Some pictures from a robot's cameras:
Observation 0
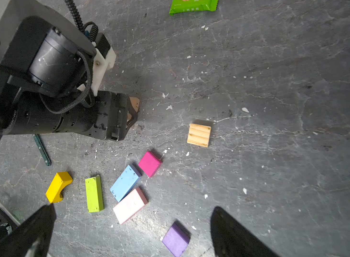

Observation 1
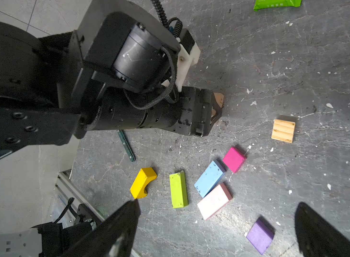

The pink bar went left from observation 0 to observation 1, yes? no
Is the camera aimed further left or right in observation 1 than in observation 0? left
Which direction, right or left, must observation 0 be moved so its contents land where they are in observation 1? right
